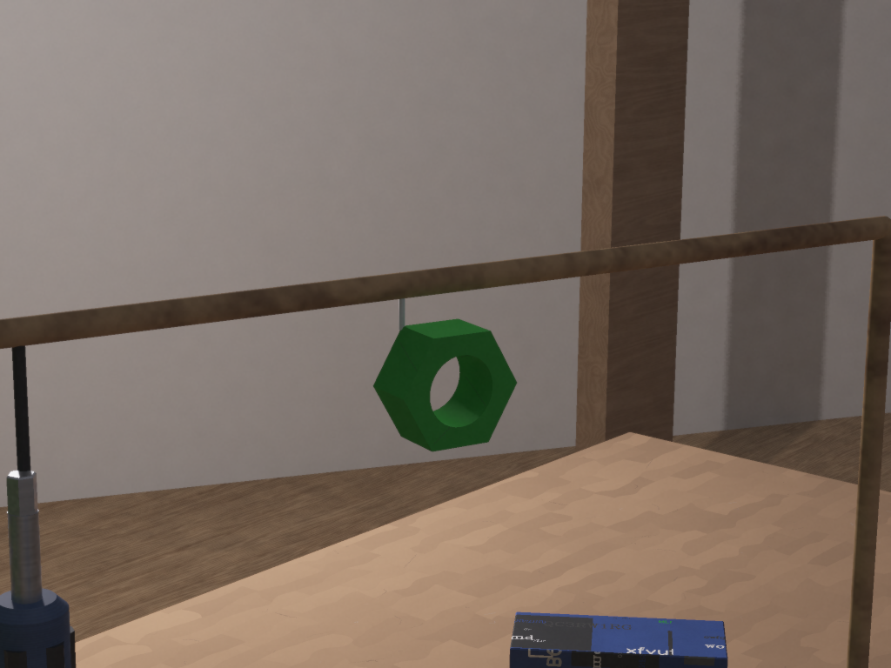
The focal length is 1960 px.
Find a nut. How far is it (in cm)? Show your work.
Location: (472, 393)
Edges: (416, 444), (474, 325)
Size in pixels = sqrt((474 - 416)^2 + (444 - 325)^2) = 132 px
Actual size ≈ 3.6 cm
Depth = focal length * actual size / size in pixels = 1960 * 3.6 / 132 = 53.5 cm
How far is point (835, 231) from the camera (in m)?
0.617
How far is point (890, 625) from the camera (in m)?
1.414
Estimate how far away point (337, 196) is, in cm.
366.2
